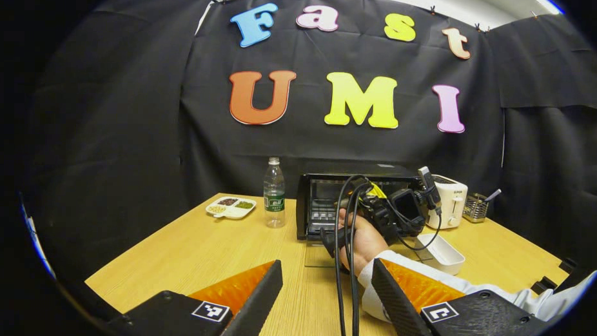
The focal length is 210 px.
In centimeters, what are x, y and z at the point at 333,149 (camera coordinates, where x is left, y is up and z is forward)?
(-14.7, 9.0, 85.8)

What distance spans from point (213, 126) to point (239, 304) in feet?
2.99

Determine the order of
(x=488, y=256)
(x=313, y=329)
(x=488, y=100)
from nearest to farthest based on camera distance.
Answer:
(x=313, y=329) < (x=488, y=256) < (x=488, y=100)

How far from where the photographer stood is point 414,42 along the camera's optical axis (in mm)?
759

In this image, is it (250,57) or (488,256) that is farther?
(250,57)

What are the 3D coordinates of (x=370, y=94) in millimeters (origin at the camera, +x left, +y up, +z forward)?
(-306, 375, 819)

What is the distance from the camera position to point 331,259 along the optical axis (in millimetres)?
393

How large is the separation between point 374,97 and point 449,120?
15.36 inches

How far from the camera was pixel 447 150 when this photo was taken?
0.79 metres

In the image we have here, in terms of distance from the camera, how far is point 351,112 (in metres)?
0.84

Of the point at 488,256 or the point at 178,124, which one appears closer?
the point at 488,256

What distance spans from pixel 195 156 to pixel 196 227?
495 millimetres

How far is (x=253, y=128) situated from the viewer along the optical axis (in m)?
0.86

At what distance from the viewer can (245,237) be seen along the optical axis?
0.48 metres

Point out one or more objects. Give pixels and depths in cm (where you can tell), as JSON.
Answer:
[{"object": "water bottle", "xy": [274, 193]}, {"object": "white toaster", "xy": [453, 199], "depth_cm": 43.5}, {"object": "white tray", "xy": [443, 253], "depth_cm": 33.6}, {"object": "black electric oven", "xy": [324, 199]}]

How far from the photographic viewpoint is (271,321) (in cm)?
21.6

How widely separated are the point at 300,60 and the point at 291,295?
0.95 meters

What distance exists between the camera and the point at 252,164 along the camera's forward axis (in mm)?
885
